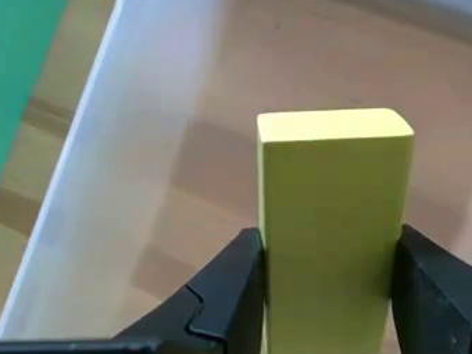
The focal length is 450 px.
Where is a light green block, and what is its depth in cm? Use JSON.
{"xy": [335, 153], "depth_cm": 8.4}
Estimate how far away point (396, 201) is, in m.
0.089
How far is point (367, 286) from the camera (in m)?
0.097
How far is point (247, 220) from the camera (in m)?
0.178
